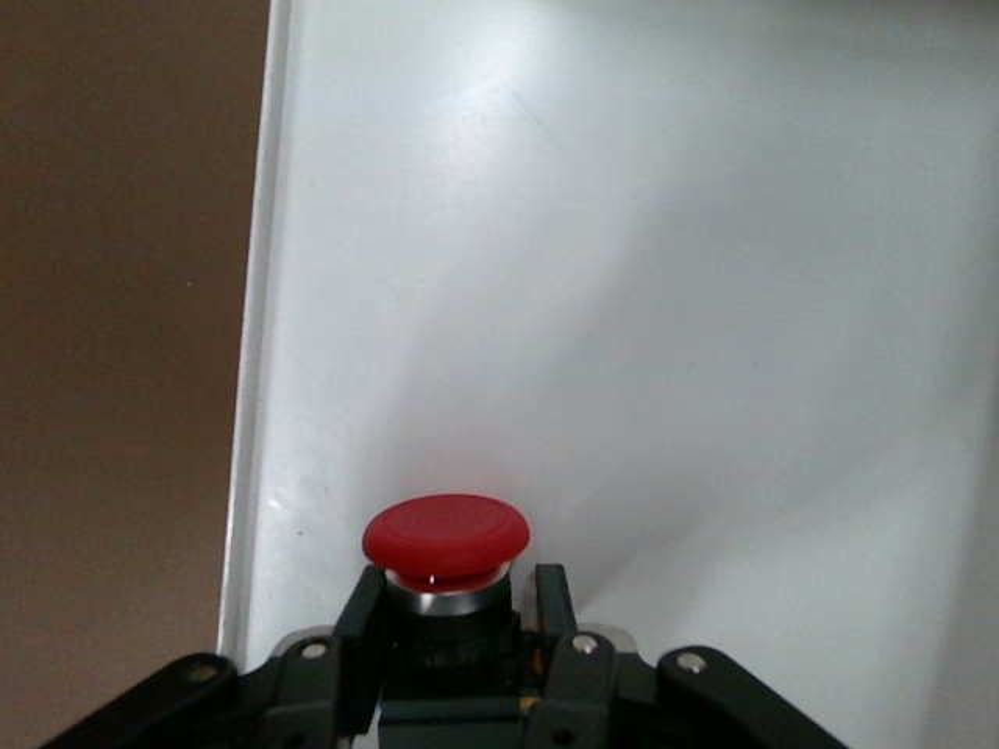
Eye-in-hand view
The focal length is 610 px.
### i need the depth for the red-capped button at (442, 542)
Roughly 0.14 metres.

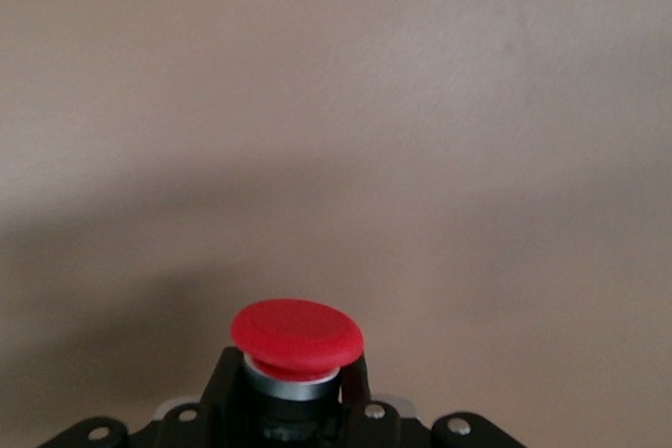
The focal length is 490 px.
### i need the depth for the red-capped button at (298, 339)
Roughly 0.13 metres.

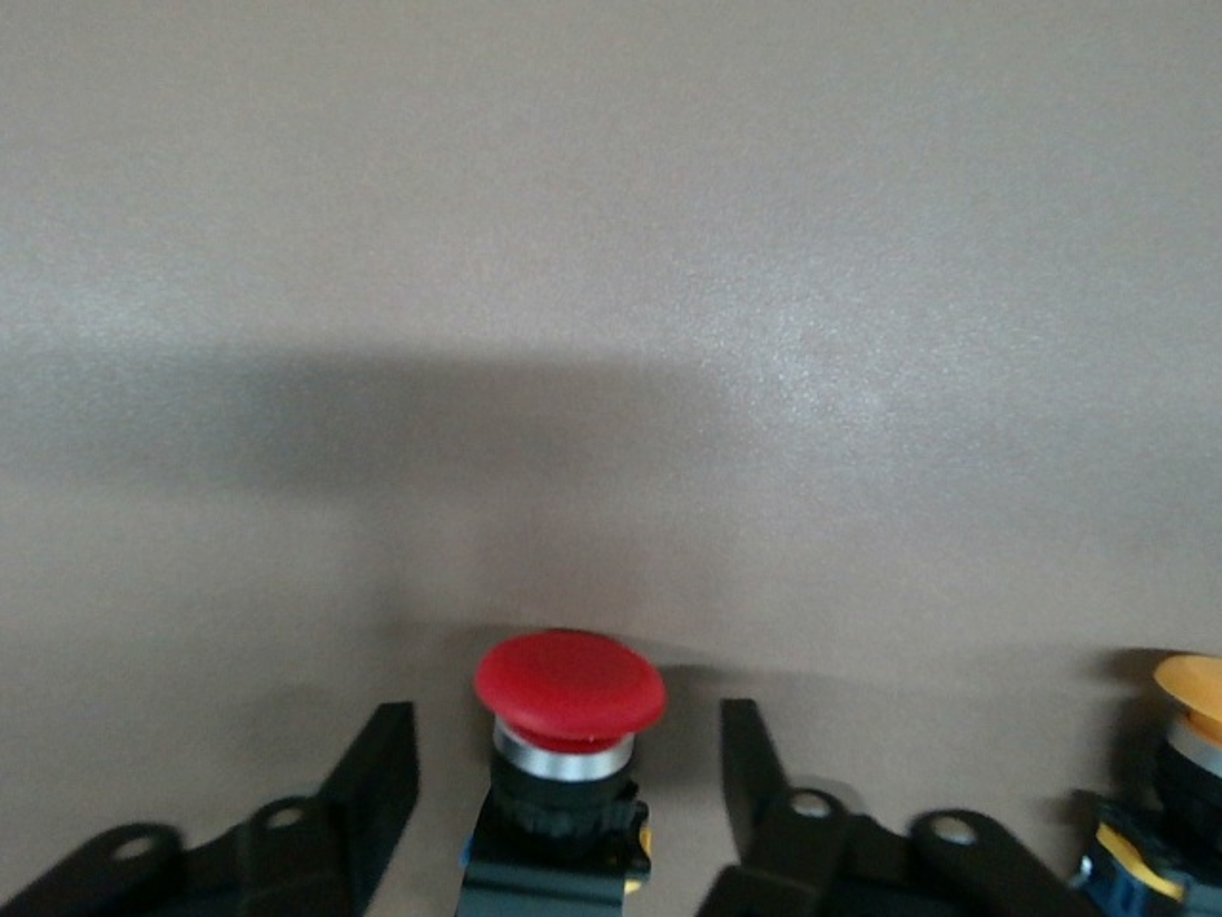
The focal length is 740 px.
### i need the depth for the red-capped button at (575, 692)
Roughly 0.14 metres.

